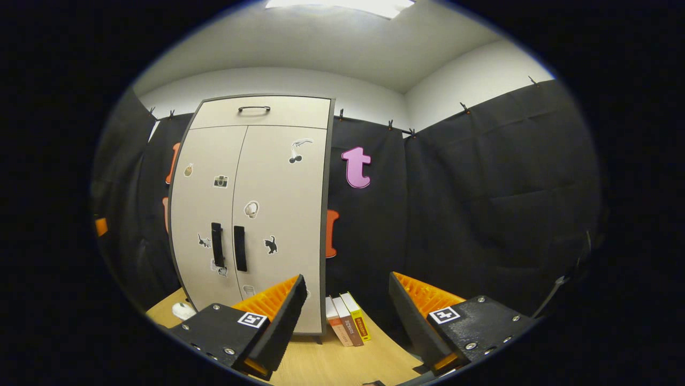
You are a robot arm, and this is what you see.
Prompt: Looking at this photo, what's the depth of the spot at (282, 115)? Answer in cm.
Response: 50.1 cm or so.

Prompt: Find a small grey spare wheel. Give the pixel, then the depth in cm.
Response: I don't see a small grey spare wheel.

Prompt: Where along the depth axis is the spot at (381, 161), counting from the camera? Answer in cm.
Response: Depth: 121.7 cm.

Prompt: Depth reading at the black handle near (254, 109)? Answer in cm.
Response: About 47.8 cm.

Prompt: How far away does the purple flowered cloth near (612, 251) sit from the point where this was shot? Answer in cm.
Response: I can't find the purple flowered cloth in this picture.

